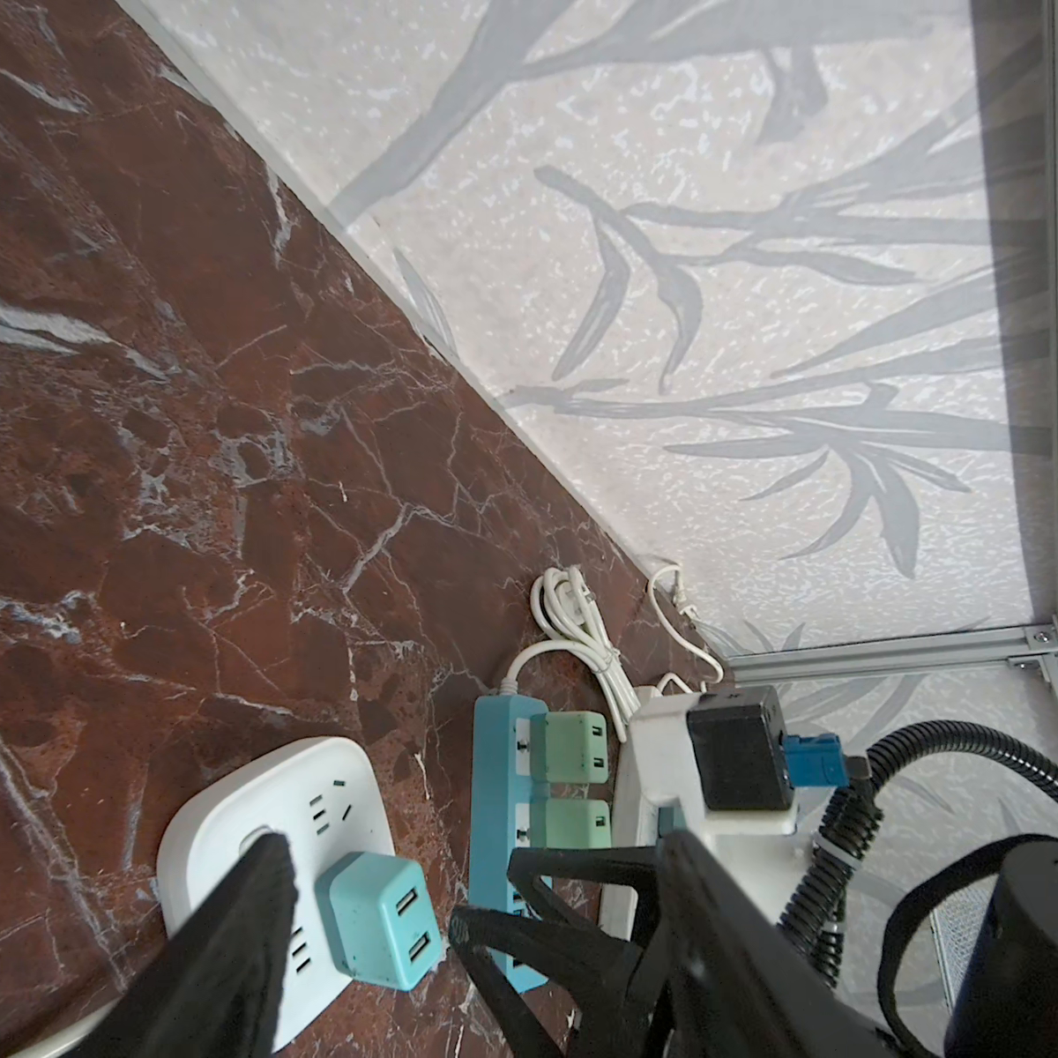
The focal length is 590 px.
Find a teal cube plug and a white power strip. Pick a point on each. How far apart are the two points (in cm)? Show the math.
Teal cube plug: at (371, 890), depth: about 24.4 cm
White power strip: at (307, 791), depth: about 27.1 cm
Gap across the image: about 4.4 cm
Depth gap = 27.1 - 24.4 = 2.7 cm
Straight-line distance = sqrt(gap across the image^2 + depth gap^2) = sqrt(4.4^2 + 2.7^2) = 5.2 cm
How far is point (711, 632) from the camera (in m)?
0.872
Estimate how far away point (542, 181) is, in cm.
39.8
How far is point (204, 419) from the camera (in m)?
0.301
